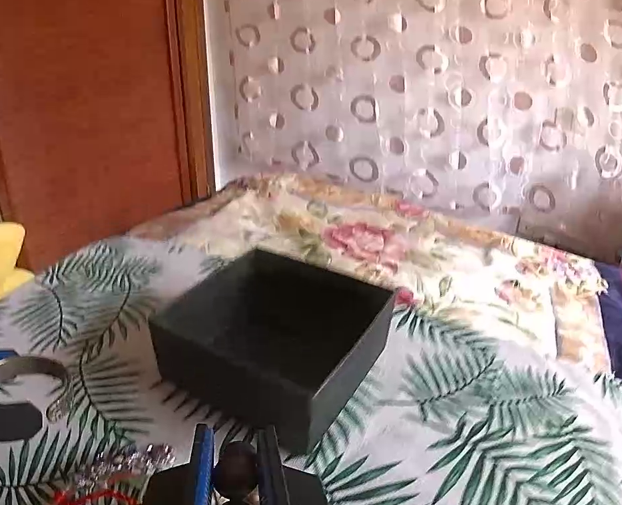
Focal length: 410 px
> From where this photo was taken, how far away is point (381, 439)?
The distance from the camera to point (381, 439) is 0.242 metres.
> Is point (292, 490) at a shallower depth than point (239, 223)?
Yep.
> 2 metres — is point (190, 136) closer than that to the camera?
Yep.
